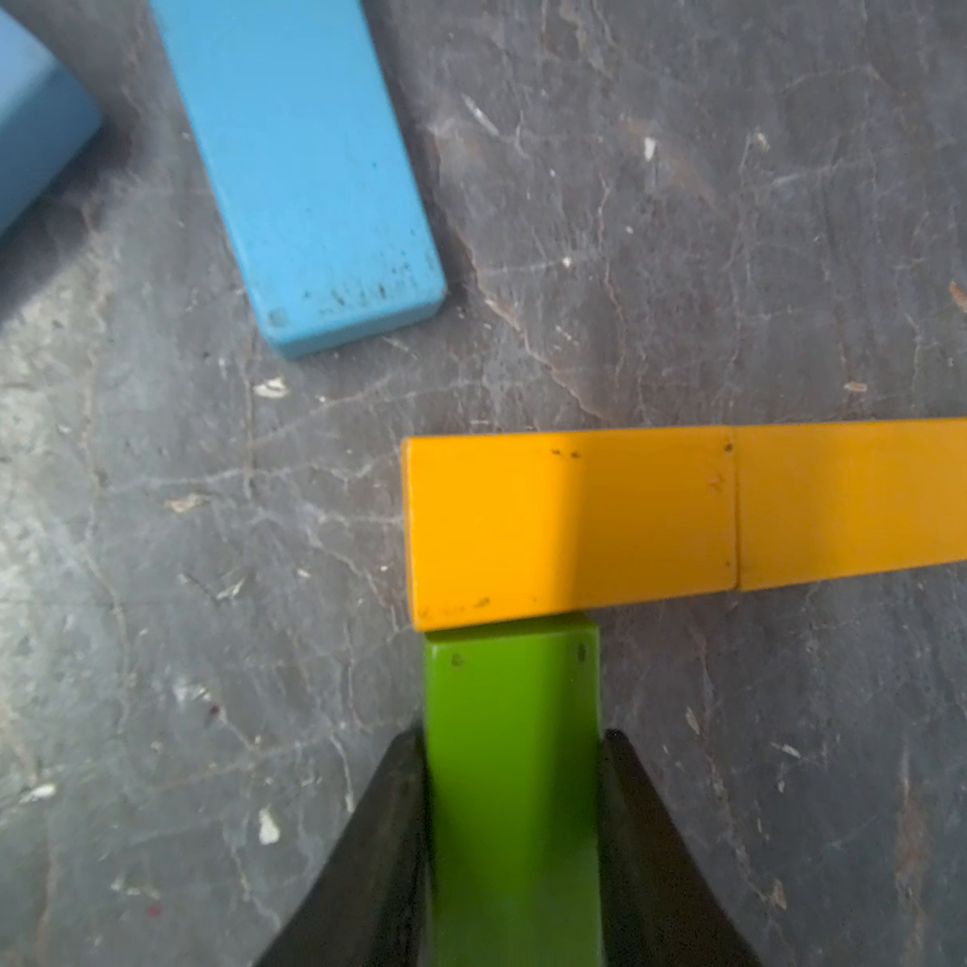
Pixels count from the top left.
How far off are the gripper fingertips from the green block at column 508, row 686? 2.1 cm
